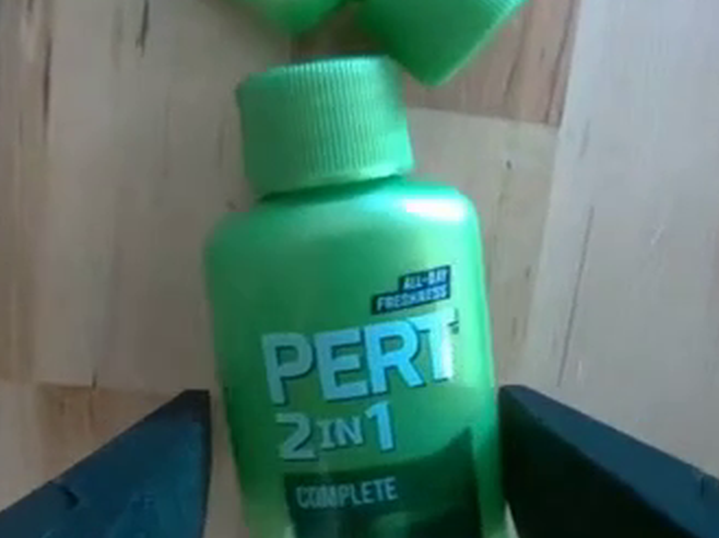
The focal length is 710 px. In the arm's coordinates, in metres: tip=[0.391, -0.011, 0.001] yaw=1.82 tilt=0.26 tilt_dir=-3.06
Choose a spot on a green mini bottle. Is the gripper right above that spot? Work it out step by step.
Green mini bottle: pixel (348, 412)
Where the gripper would land: (367, 409)
Error right in the picture ≈ -0.006 m
Error up in the picture ≈ 0.007 m
Picture right, in the arm's axes = (cos(yaw), sin(yaw)) = (cos(1.82), sin(1.82)) = (-0.247, 0.969)
Picture up, in the arm's axes = (-sin(yaw), cos(yaw)) = (-0.969, -0.247)
Move = error right × picture right + error up × picture up = -0.006 × (-0.247, 0.969) + 0.007 × (-0.969, -0.247) = (-0.005, -0.008) m
Goal = tip + move = (0.391, -0.011) + (-0.005, -0.008) = (0.386, -0.019) m
Length of the move = √((-0.005)² + (-0.008)²) = 0.009 m
Lined up (within 0.02 m)? 0.009 < 0.02, so yes
